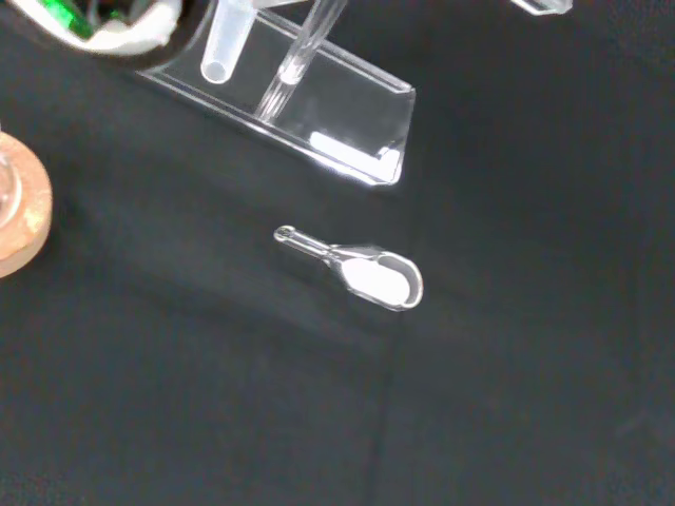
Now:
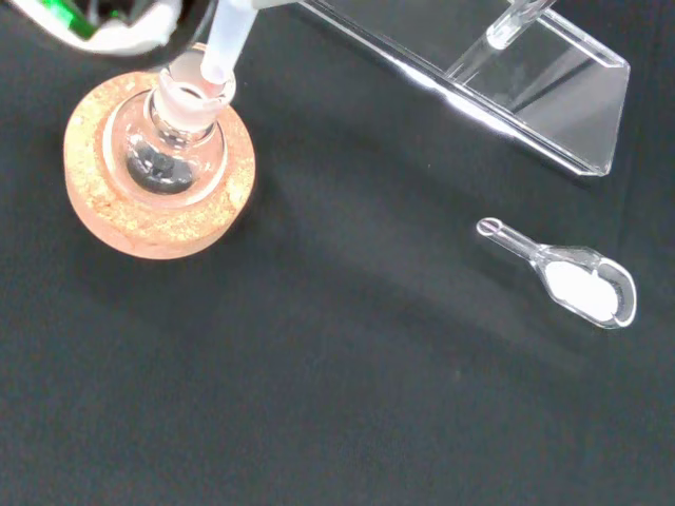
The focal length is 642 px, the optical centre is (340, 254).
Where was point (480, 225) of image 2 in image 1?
[277, 232]
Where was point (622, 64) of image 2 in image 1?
[408, 89]
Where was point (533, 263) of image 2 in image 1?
[326, 261]
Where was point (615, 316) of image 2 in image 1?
[405, 300]
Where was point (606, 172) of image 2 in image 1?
[395, 181]
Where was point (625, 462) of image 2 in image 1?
[421, 422]
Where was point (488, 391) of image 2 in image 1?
[291, 372]
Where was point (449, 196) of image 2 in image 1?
[251, 211]
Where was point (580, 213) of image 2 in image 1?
[374, 217]
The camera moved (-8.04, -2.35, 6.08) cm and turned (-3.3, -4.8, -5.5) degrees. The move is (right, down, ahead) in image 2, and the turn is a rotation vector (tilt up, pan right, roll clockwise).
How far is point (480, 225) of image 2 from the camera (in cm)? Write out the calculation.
Match in image 1: (277, 232)
Lens distortion: small
With the camera's turn undone = (277, 232) rotated by (3.3, 4.8, 5.5) degrees = (335, 192)
Shift in x = 335 - 480 = -145 px
Pixels from centre = 335 - 340 = -5 px
Depth = (focal length * move right - pixels from centre * move ahead) / shift = (642 * (-8.04) - (-5) * 6.08) / (-145) = (-5161.68 - (-30.4)) / (-145) = -5131.28 / (-145) = 35.4 cm
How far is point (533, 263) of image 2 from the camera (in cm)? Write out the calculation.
Match in image 1: (326, 261)
Lens distortion: small
With the camera's turn undone = (326, 261) rotated by (3.3, 4.8, 5.5) degrees = (381, 225)
Shift in x = 381 - 533 = -152 px
Pixels from centre = 381 - 340 = 41 px
Depth = (focal length * move right - pixels from centre * move ahead) / shift = (642 * (-8.04) - 41 * 6.08) / (-152) = (-5161.68 - 249.28) / (-152) = -5410.96 / (-152) = 35.6 cm
